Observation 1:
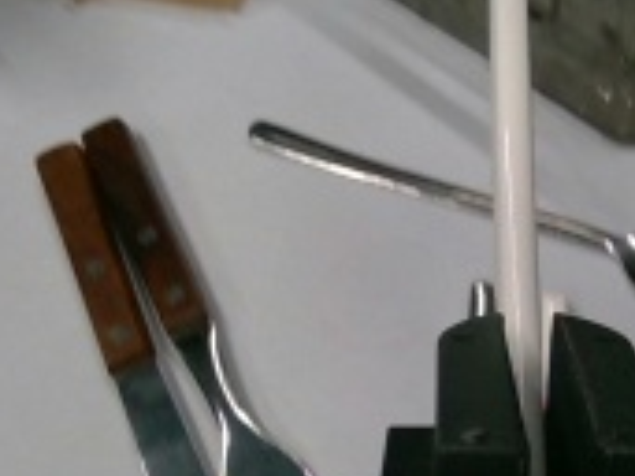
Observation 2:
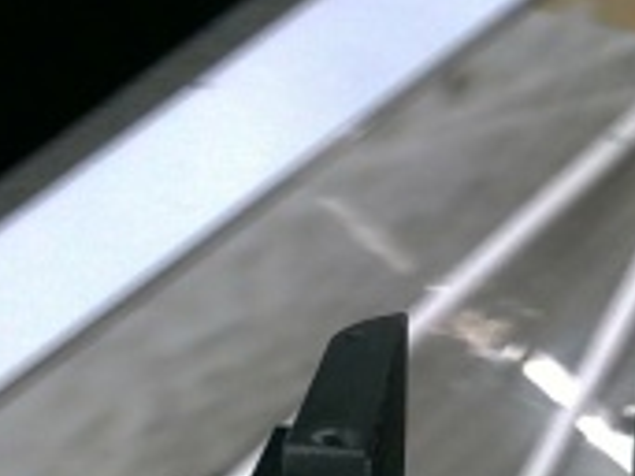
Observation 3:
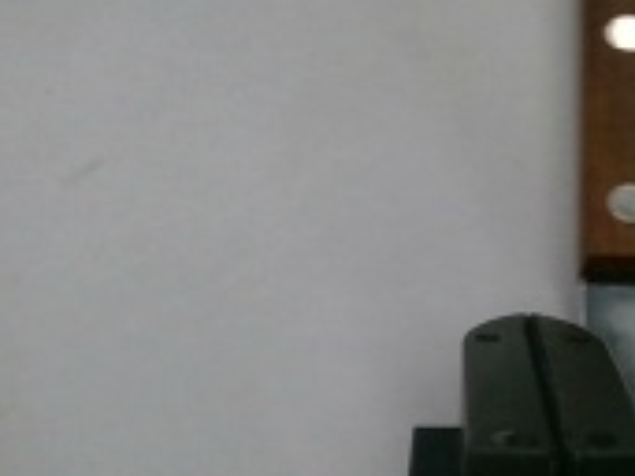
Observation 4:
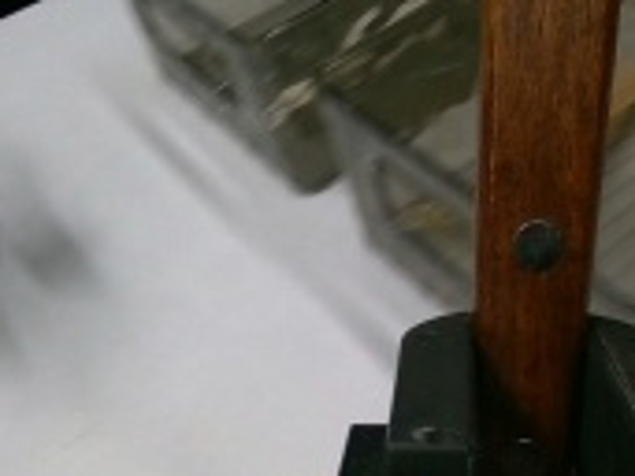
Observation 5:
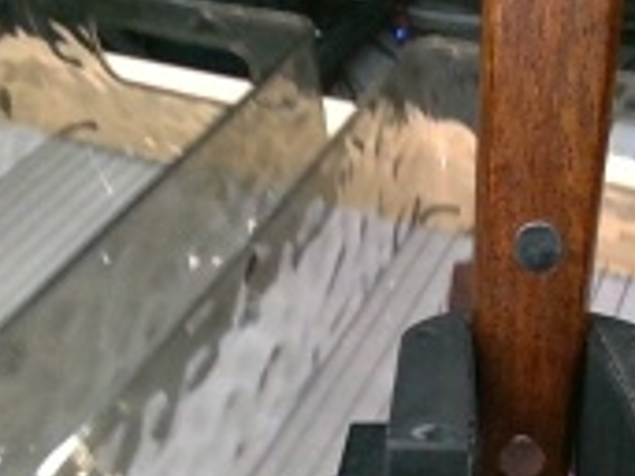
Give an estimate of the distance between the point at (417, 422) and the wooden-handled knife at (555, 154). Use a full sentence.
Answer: The 3D distance between the point at (417, 422) and the wooden-handled knife at (555, 154) comes to 31 mm.
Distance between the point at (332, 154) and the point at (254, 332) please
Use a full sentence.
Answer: The segment joining the point at (332, 154) and the point at (254, 332) has a length of 60 mm.
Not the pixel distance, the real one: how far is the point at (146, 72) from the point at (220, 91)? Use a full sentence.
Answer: distance from the point at (146, 72) to the point at (220, 91) is roughly 38 mm
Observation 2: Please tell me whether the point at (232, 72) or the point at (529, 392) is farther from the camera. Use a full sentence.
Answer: Of the point at (232, 72) and the point at (529, 392), the one sitting further away is the point at (232, 72).
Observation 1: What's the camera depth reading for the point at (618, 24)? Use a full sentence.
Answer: In camera coordinates, the point at (618, 24) has a depth of 222 mm.
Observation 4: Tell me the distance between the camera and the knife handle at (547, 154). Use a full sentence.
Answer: From the lens, the knife handle at (547, 154) is about 80 mm away.
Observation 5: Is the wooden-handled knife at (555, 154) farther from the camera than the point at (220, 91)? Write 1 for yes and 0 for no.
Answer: 0
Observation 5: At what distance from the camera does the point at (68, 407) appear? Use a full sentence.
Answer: The point at (68, 407) lies at roughly 239 mm from the camera.
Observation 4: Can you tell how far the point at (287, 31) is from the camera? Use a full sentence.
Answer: The camera is separated from the point at (287, 31) by 307 mm.
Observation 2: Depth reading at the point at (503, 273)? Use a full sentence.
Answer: Along the camera's viewing axis, the point at (503, 273) is 240 mm out.
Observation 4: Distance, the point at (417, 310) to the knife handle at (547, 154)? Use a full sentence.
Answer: The 3D distance between the point at (417, 310) and the knife handle at (547, 154) comes to 218 mm.
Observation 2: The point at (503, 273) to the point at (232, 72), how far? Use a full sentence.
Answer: The actual distance between the point at (503, 273) and the point at (232, 72) is close to 147 mm.
